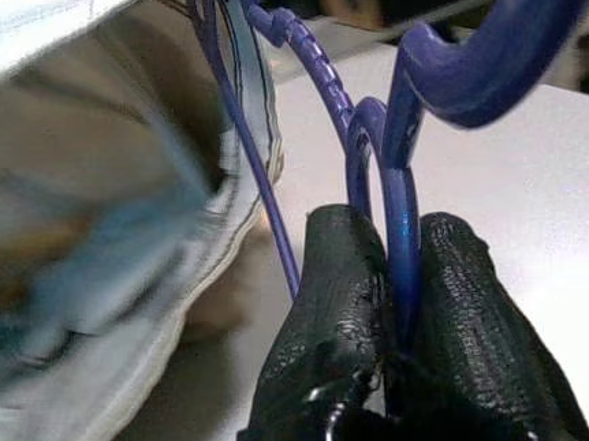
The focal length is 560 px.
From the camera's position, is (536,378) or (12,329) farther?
(12,329)

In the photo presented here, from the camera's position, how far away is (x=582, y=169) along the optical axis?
1.264 ft

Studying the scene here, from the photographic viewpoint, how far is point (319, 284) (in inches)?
2.75

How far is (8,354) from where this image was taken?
1.076 feet

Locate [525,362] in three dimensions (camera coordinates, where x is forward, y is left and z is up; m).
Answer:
(0.060, -0.026, -0.016)

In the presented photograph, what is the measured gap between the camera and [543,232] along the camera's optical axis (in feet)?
1.111

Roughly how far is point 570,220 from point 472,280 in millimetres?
313

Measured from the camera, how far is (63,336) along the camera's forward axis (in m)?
0.313

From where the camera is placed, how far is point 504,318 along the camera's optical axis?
6.4cm

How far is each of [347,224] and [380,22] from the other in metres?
0.861

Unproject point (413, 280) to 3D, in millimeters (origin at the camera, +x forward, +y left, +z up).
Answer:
(74, -16, -8)

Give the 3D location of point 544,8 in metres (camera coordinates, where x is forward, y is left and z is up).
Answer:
(0.049, -0.024, 0.020)

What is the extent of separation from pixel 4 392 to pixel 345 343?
305mm

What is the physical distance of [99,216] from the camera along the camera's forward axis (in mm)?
327

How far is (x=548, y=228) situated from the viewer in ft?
1.113

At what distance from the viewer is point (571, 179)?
0.379 metres

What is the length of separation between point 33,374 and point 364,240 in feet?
0.943

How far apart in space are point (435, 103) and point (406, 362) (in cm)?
3.1

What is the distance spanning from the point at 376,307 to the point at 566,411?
23 millimetres
